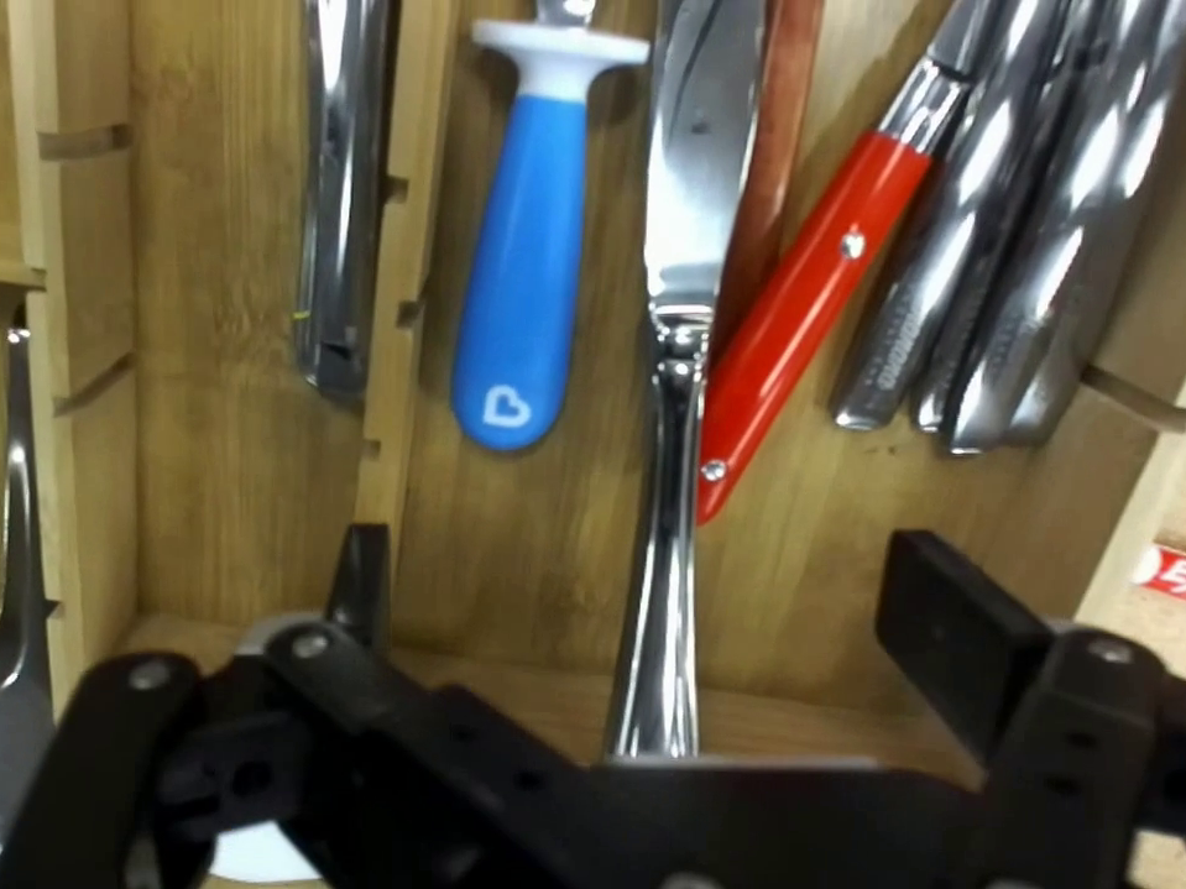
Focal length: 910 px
- the red handle camera range (centimeters): 18.1
- d(the silver knife located at (654, 672), the red handle located at (759, 369)) (centimeters): 6.5
- true width of the red handle (centimeters): 1.5
- length (the red handle) (centimeters): 6.9
